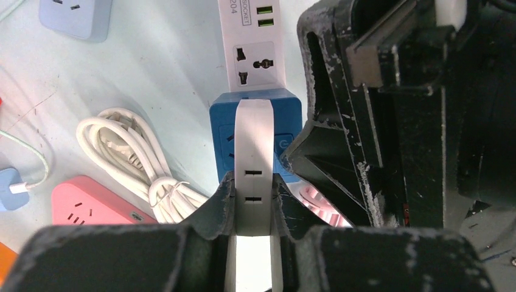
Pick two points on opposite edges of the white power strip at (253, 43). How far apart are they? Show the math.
Physical span ≈ 4.8 cm
Opposite edges: (224, 46), (282, 41)
Span in pixels = sqrt((282 - 224)^2 + (46 - 41)^2) = 58 px
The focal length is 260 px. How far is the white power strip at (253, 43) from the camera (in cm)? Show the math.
Depth = focal length * physical span / span in pixels = 260 * 4.8 / 58 = 21.5 cm
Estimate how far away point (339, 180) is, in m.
0.12
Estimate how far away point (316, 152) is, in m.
0.13
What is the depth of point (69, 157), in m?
0.27
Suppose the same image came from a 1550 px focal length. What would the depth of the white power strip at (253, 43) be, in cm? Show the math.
Depth = focal length * physical span / span in pixels = 1550 * 4.8 / 58 = 128.3 cm
